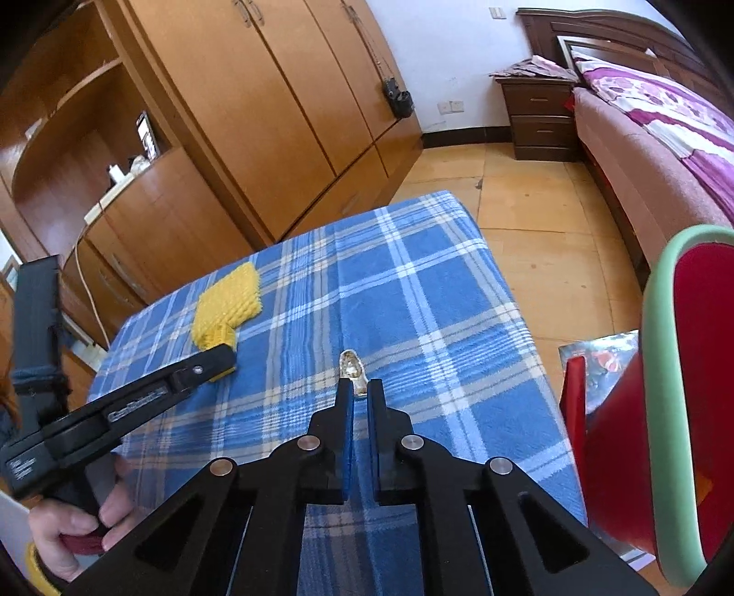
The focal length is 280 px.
> What's the distance from my viewpoint to the surface at (247, 416) (cm)?
16.6 centimetres
> Next: the surface at (456, 224) or the surface at (498, 92), which is closer to the camera?
the surface at (456, 224)
> Range to the surface at (184, 127) (cm)?
48.8 centimetres
> Which object has the greater depth, the surface at (335, 135) or the surface at (404, 94)?
the surface at (404, 94)
> Roughly how far is the surface at (246, 212) from the surface at (456, 224) in the actual scene (cm)?
65.2 centimetres
> Camera distance of the surface at (246, 212) (cm)?
69.6 centimetres
